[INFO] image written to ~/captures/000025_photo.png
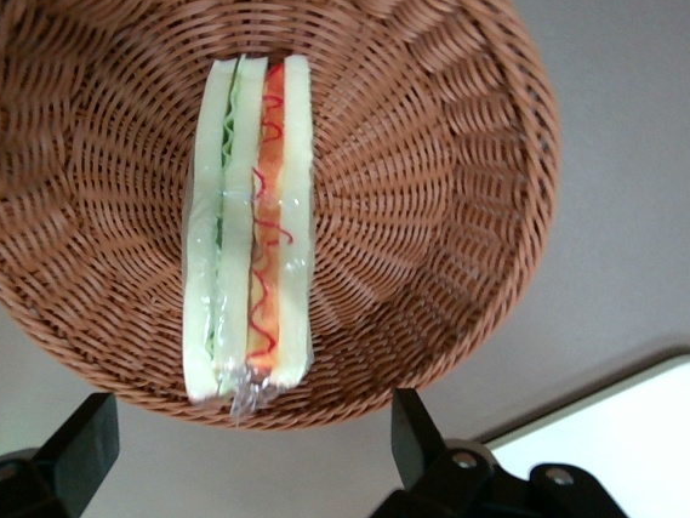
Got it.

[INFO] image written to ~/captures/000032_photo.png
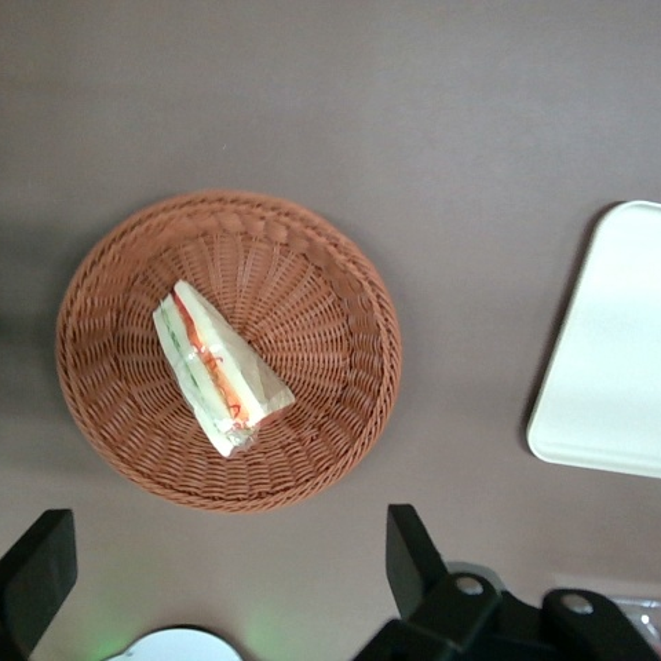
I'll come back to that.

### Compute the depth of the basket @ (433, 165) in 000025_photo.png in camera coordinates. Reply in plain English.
That's 10.4 inches.

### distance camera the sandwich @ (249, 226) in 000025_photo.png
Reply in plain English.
Roughly 7.8 inches.

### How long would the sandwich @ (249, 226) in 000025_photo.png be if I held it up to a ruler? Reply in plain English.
5.7 inches end to end.

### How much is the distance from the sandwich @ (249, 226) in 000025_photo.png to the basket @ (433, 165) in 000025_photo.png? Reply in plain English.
Close to 4.8 inches.

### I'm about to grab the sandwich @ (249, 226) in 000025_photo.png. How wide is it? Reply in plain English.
Best guess: 2.1 inches.

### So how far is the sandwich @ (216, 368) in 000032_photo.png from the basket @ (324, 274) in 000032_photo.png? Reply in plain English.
roughly 5.1 inches

